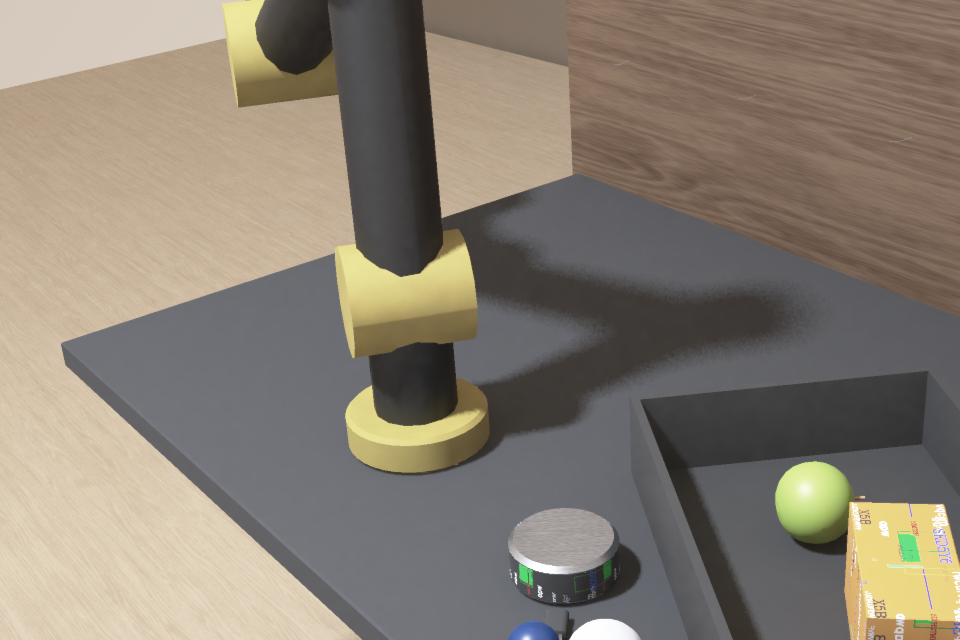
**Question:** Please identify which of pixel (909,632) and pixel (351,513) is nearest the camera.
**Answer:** pixel (909,632)

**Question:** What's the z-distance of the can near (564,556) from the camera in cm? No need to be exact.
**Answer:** 105

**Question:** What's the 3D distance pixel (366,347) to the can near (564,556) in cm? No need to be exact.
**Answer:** 26

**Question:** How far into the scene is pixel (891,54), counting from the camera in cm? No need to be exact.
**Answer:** 140

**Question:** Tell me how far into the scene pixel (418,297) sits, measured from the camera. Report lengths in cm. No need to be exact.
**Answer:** 118

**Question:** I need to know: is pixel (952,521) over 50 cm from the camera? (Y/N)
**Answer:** Y

